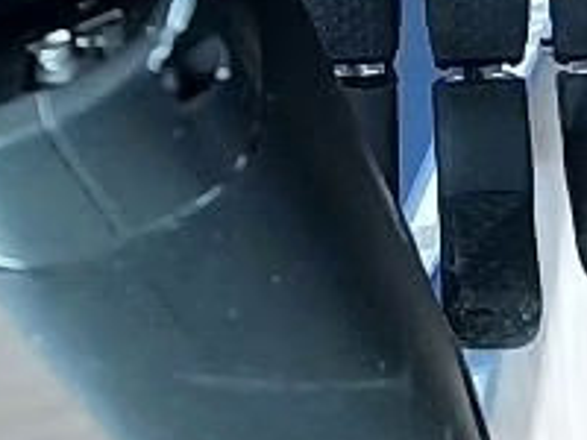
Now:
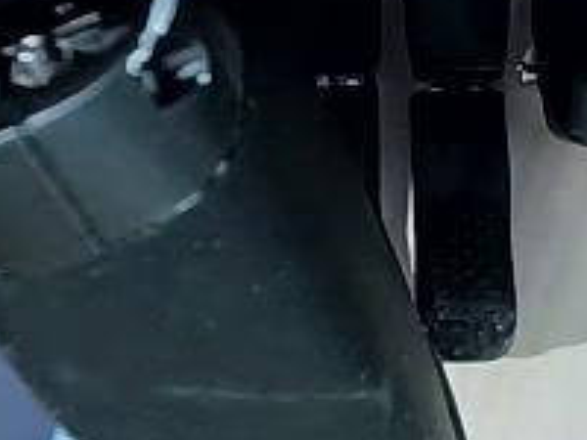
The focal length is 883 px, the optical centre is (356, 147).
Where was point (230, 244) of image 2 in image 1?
on the gripper
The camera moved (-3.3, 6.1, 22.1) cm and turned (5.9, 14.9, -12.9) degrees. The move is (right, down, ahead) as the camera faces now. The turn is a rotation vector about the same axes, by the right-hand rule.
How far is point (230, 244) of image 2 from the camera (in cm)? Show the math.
Match in image 1: it moves with the camera, so can't triangulate
Estimated depth ≈ 6.1 cm
